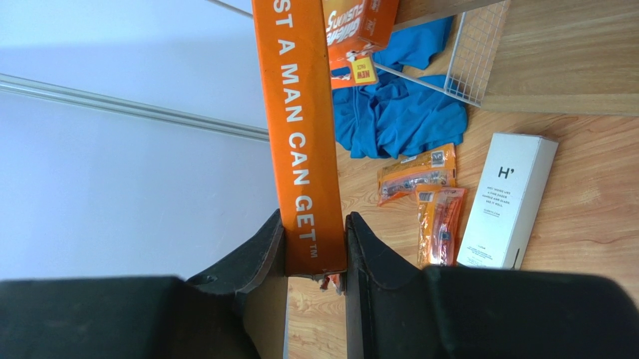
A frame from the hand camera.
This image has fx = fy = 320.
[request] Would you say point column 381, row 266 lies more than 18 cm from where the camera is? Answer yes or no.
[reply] No
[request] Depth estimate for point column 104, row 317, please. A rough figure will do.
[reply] About 3 cm.
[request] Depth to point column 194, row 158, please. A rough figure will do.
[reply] The depth is 94 cm.
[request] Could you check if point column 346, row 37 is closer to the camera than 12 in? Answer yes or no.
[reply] Yes
